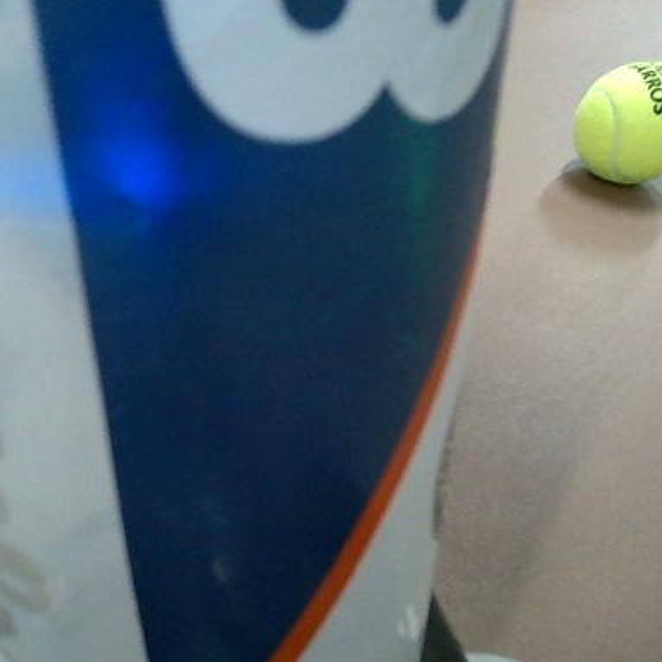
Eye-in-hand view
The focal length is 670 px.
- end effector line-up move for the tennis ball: Right by 21.4 centimeters, up by 18.6 centimeters
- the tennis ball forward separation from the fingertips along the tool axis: 21.7 centimeters
